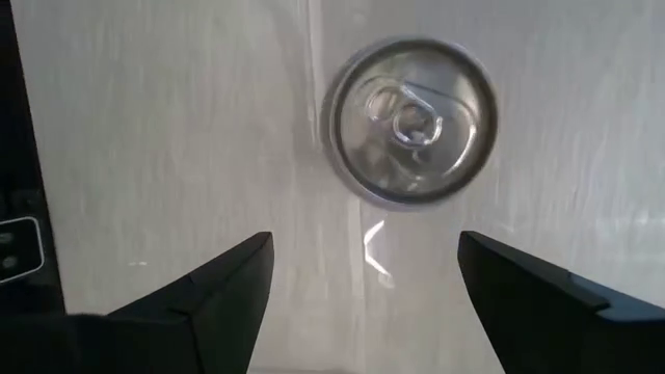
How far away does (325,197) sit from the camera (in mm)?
243

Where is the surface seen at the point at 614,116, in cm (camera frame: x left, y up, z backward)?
(-17.8, 4.5, -21.5)

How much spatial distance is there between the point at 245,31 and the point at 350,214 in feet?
0.485

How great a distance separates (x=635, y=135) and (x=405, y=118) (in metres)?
0.148

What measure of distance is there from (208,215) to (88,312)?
0.461ft

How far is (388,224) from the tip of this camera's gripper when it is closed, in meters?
0.134

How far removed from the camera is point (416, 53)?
22.2 centimetres

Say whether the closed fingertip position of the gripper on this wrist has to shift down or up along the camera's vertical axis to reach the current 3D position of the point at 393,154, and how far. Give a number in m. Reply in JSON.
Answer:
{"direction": "up", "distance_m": 0.041}

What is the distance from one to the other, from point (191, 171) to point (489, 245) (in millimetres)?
223

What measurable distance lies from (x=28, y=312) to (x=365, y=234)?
0.930 feet

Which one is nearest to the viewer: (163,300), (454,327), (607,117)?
(163,300)

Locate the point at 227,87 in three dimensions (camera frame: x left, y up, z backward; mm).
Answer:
(80, 71, -240)

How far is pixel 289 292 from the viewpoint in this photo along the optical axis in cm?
25.7

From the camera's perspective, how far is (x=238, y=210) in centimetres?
25.2

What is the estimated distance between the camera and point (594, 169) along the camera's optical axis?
22.1cm

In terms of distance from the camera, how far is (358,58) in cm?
22.7

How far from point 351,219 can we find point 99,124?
206 mm

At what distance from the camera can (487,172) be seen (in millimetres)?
229

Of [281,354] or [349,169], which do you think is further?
[281,354]

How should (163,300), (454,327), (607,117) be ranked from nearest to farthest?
(163,300)
(607,117)
(454,327)

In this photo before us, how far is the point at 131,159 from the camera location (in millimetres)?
256

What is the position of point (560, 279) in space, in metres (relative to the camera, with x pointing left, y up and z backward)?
(-0.047, -0.020, -0.071)

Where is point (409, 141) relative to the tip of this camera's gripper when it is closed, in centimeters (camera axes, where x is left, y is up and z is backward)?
(-3.8, 5.0, -12.2)

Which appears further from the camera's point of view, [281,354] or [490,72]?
[281,354]

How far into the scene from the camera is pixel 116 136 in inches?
10.04

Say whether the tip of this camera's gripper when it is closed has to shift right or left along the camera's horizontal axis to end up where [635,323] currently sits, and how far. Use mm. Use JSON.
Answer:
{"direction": "right", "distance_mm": 35}

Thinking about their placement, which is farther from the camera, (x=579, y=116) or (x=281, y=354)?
(x=281, y=354)
